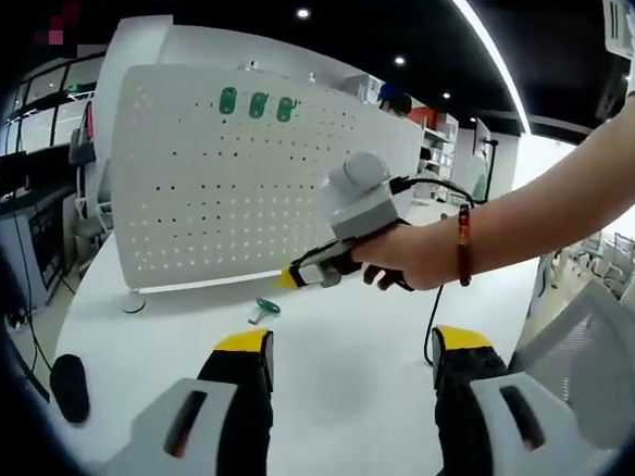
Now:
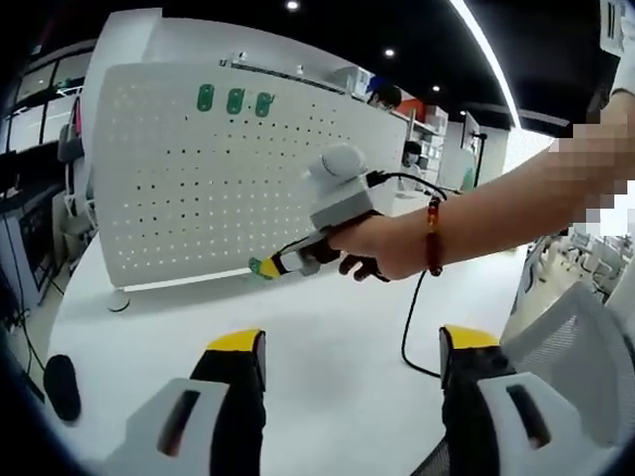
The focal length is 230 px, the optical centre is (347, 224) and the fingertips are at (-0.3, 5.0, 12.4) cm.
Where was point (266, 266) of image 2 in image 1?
[284, 279]
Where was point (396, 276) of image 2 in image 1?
[423, 287]
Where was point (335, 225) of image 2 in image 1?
[359, 237]
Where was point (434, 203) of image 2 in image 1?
[464, 213]
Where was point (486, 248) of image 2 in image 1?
[514, 257]
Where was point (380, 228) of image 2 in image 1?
[406, 239]
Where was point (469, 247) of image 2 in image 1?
[497, 257]
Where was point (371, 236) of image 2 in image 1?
[396, 247]
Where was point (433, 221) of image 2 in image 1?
[465, 232]
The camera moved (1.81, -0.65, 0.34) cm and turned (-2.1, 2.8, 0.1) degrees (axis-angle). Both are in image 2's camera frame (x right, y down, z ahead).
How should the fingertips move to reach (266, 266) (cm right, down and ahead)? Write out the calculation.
Same point in image 1: (284, 279)
Lens distortion: too large to triangulate
Estimated depth ≈ 28.0 cm
Right of the camera ≈ -10.4 cm
Down from the camera ≈ 5.5 cm
From the fingertips = (right, down, depth) − fingertips = (-10.4, 5.5, 28.0) − (-0.3, 5.0, 12.4) = (-10.1, 0.5, 15.6) cm
Would closing now pinch that exact spot? no
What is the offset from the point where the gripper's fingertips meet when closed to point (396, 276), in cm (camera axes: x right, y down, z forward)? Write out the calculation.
Same point in image 1: (423, 287)
Lens distortion: too large to triangulate
Estimated depth ≈ 21.7 cm
Right of the camera ≈ 4.7 cm
Down from the camera ≈ 5.1 cm
From the fingertips = (right, down, depth) − fingertips = (4.7, 5.1, 21.7) − (-0.3, 5.0, 12.4) = (5.0, 0.1, 9.3) cm
Would closing now pinch that exact spot? no
